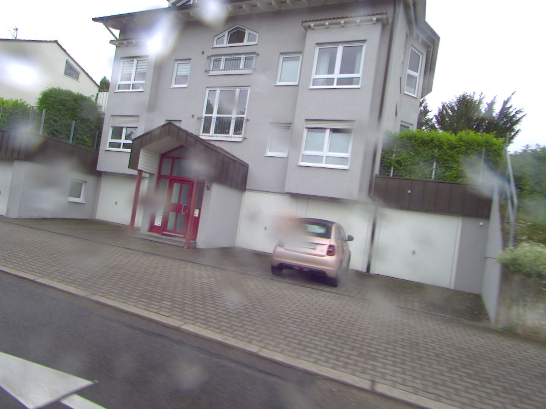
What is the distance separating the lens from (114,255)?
8.14 meters

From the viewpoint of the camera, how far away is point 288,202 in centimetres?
1312

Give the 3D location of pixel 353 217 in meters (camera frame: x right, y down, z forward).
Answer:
(2.87, 0.46, 12.22)

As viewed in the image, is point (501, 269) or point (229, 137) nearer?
point (501, 269)

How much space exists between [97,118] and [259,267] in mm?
13280

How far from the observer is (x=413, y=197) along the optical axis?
1138 centimetres

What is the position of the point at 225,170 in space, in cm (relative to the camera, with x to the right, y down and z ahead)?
(-175, -117, 1210)

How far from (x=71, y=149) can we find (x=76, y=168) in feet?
2.93

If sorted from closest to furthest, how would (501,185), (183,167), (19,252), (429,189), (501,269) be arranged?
(501,269)
(19,252)
(501,185)
(429,189)
(183,167)

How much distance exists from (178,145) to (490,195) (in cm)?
1043

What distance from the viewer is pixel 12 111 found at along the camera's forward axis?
573 inches

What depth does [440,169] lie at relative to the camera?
1181cm

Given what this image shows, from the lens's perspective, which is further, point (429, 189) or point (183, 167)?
point (183, 167)

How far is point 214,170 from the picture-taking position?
1140 cm

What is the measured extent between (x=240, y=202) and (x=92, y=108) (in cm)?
937

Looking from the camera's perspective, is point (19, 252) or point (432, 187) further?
point (432, 187)

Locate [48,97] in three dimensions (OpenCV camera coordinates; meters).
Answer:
(-10.44, -4.79, 15.32)

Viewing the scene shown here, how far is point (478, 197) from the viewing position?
10.7 meters

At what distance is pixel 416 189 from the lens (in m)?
11.4

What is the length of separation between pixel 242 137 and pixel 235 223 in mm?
3481

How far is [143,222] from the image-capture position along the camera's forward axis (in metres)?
15.6

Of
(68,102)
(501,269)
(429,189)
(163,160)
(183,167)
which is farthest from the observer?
(68,102)

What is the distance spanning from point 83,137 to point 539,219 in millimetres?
17522
